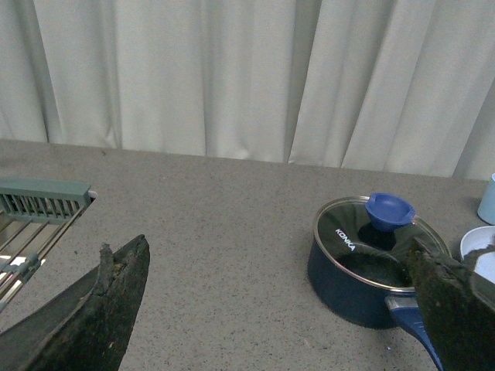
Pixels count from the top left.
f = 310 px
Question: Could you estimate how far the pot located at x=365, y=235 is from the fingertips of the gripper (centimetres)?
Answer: 32

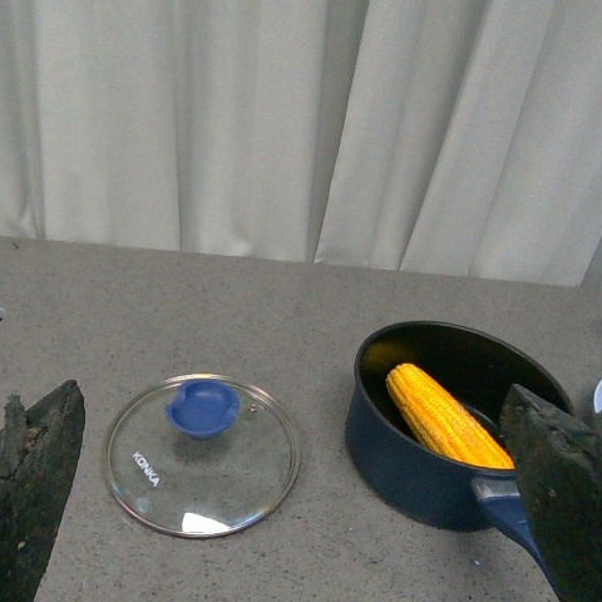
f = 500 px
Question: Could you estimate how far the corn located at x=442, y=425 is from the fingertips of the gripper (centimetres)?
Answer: 34

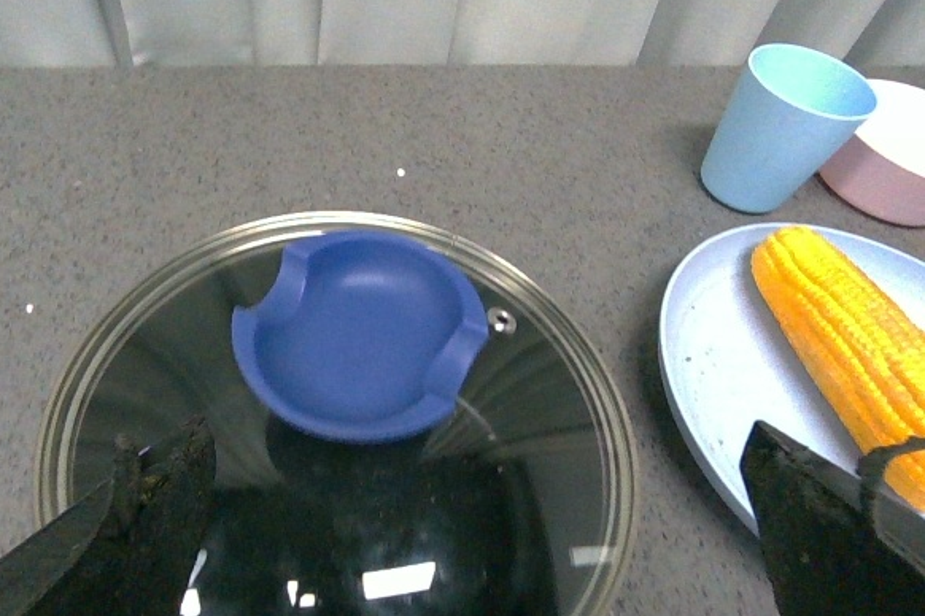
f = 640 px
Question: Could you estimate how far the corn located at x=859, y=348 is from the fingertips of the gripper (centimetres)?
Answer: 27

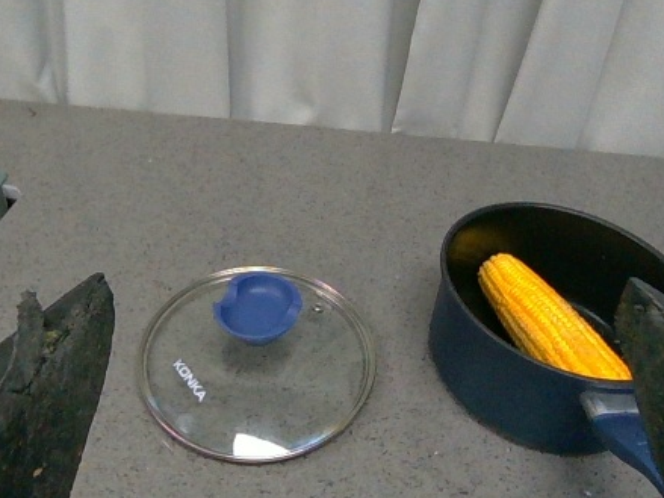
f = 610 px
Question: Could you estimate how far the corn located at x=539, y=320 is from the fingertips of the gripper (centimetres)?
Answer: 34

